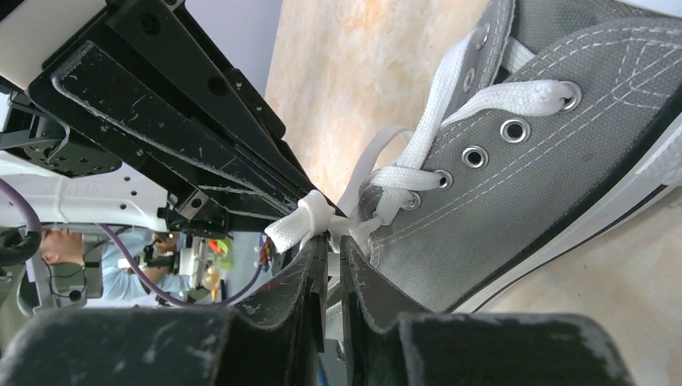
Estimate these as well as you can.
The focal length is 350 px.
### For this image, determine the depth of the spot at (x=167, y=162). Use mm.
About 166 millimetres.

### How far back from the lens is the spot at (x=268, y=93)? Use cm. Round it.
Somewhere near 65 centimetres.

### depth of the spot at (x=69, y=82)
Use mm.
About 122 millimetres from the camera.

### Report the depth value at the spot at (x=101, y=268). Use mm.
That's 834 millimetres.

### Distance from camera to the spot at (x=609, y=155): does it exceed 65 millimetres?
Yes.

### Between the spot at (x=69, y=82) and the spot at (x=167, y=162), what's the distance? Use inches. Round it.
Somewhere around 2 inches.

